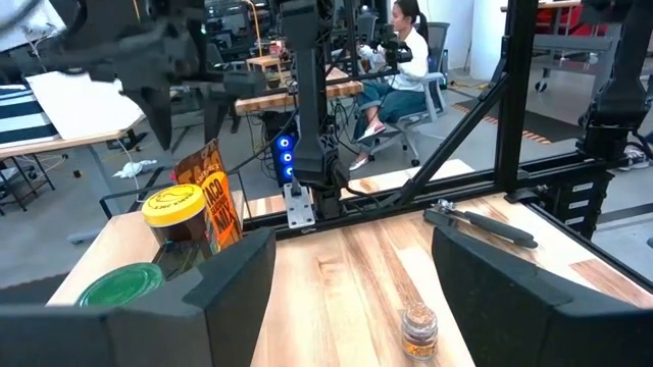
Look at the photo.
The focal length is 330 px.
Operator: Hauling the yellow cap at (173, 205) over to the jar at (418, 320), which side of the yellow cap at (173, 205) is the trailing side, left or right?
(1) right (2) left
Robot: 2
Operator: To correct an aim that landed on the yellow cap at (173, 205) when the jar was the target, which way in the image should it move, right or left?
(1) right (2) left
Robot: 1
